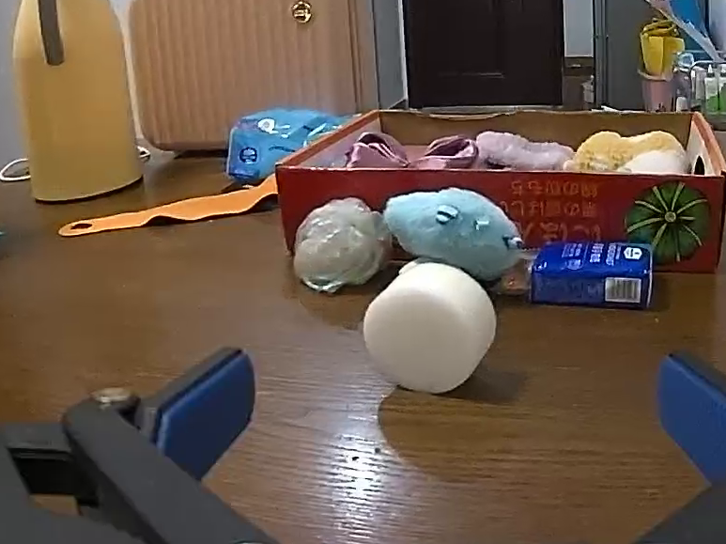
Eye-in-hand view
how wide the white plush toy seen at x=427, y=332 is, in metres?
About 0.065 metres, judging by the image.

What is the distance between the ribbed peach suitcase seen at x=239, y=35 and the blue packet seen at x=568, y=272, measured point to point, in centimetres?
Somewhere around 57.3 centimetres.

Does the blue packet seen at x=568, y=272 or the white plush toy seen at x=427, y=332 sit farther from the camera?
Probably the blue packet.

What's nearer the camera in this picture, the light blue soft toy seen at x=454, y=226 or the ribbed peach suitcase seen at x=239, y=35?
Closer: the light blue soft toy

